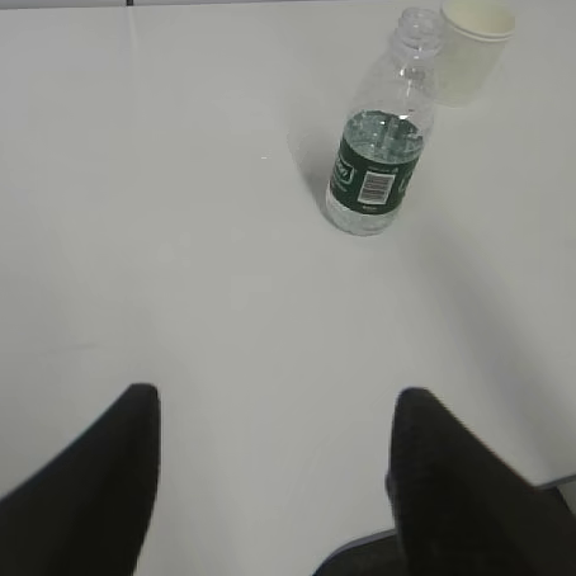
To place the bottle at the cup, the robot would have to move it horizontally to the right in the image.
Relative to the cup, the bottle in camera depth is closer.
Toward the bottle, the cup must move in the image in this vertical direction: down.
